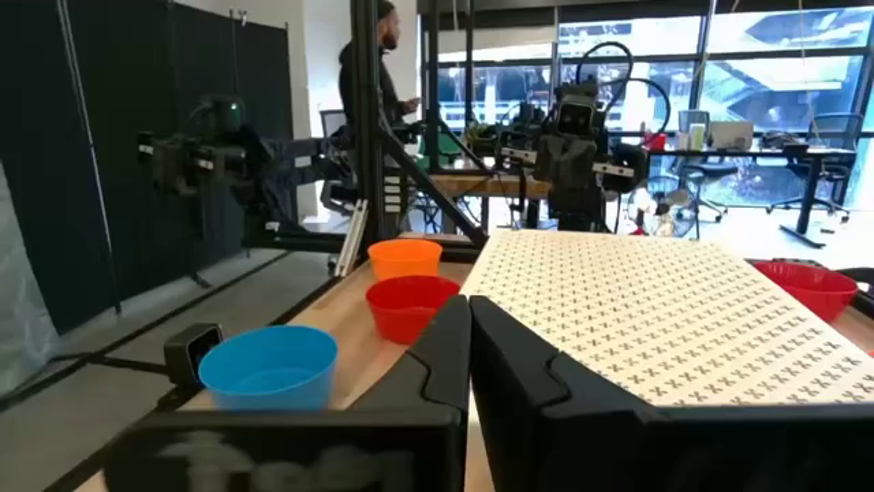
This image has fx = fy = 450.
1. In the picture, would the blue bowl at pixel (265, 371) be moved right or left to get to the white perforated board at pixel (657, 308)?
right
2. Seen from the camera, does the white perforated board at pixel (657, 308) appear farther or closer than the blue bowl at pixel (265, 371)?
closer
